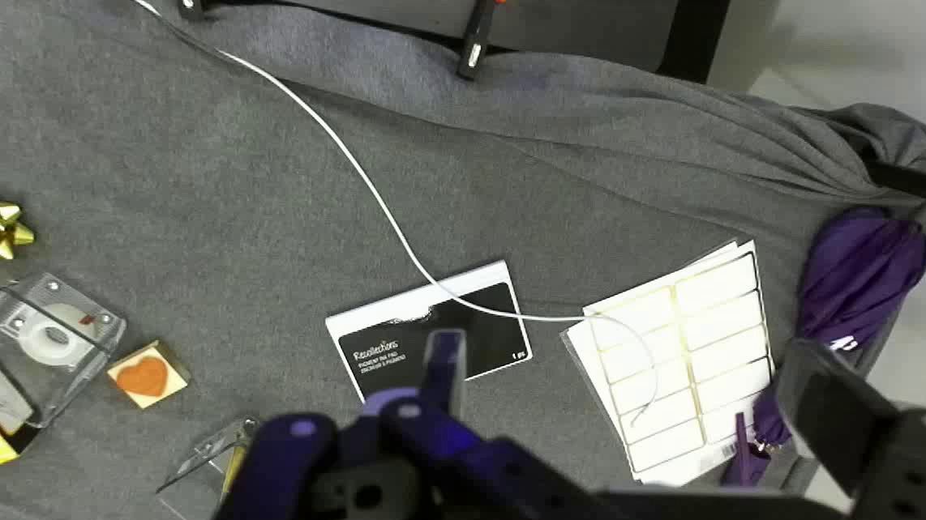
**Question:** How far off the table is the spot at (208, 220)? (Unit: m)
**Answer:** roughly 0.000m

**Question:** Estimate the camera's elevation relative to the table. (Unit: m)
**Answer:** roughly 0.577m

